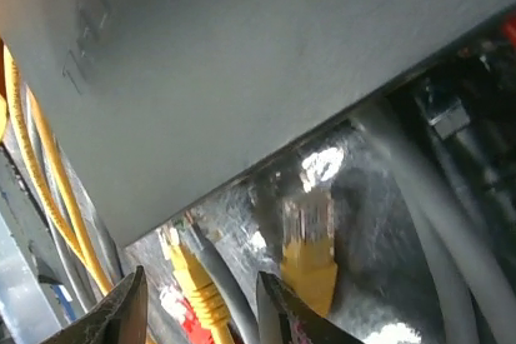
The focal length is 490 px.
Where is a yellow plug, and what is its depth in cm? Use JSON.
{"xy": [309, 268], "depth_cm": 13.2}
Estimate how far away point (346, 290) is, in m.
0.135
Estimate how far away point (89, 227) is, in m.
0.299
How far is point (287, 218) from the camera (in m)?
0.143
